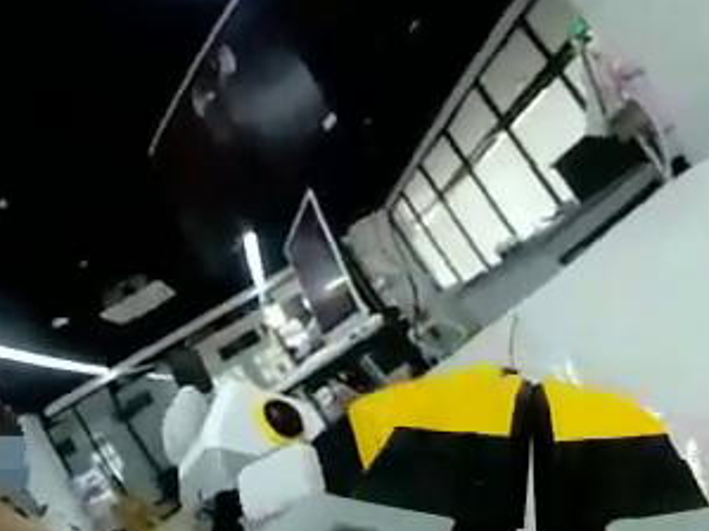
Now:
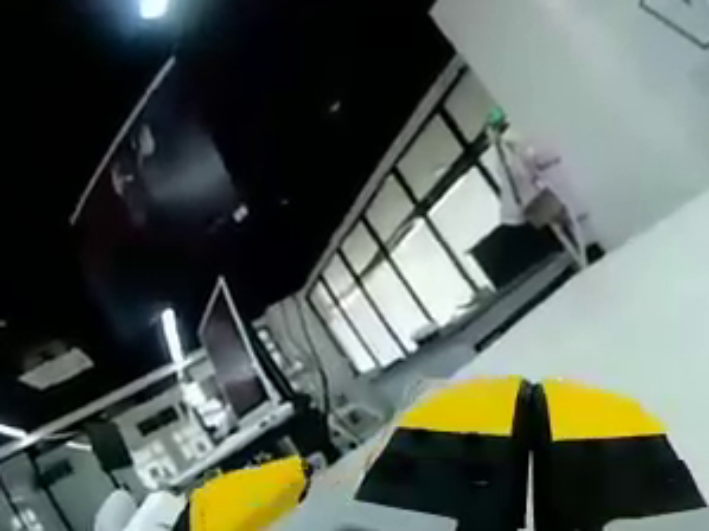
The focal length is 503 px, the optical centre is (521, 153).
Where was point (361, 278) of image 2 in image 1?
[444, 193]
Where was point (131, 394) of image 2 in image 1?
[213, 320]
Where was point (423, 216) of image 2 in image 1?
[506, 130]
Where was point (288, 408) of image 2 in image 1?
[378, 320]
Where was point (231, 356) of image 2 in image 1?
[319, 271]
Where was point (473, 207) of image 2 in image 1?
[556, 119]
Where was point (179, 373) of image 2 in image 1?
[260, 296]
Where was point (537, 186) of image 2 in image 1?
[622, 97]
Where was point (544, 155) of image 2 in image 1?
[628, 66]
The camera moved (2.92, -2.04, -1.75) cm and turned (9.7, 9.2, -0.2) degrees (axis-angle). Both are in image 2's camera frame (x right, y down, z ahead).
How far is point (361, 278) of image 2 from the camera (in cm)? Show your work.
Same point in image 1: (444, 193)
Lens distortion: too large to triangulate
Estimated depth ≈ 549.1 cm
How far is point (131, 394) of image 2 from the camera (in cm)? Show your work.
Same point in image 1: (213, 320)
Lens distortion: too large to triangulate
Estimated depth ≈ 410.5 cm
